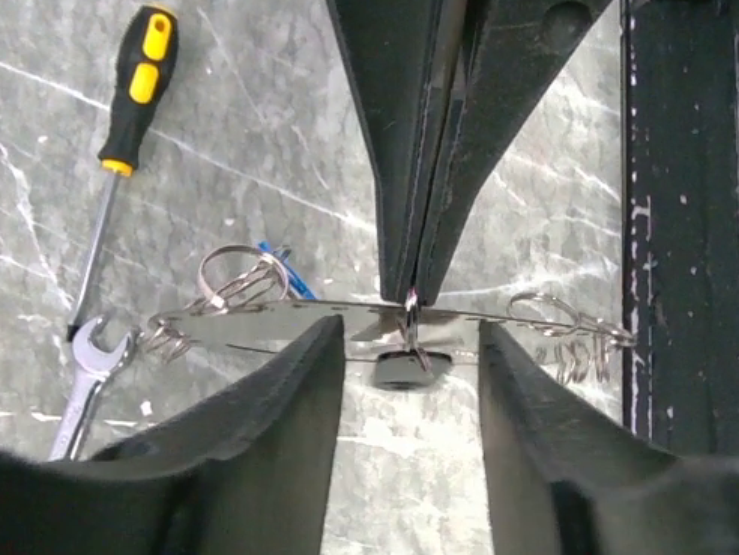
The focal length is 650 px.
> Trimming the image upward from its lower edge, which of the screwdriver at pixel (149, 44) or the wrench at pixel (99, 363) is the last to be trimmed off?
the screwdriver
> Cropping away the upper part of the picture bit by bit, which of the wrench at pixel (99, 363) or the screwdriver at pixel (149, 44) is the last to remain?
the wrench
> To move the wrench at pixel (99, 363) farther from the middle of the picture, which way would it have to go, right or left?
left
